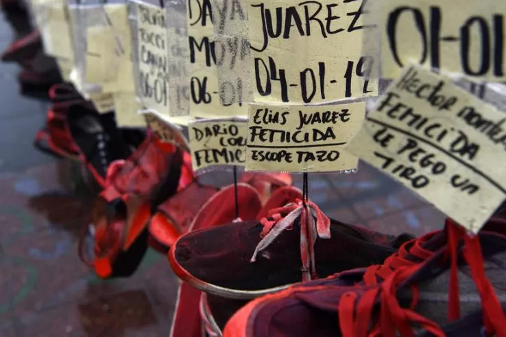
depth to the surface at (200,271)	0.907 m
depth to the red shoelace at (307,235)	0.888 m
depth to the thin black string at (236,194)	1.046 m
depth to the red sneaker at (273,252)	0.908 m
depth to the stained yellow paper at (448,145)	0.707 m
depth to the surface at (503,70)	0.692 m
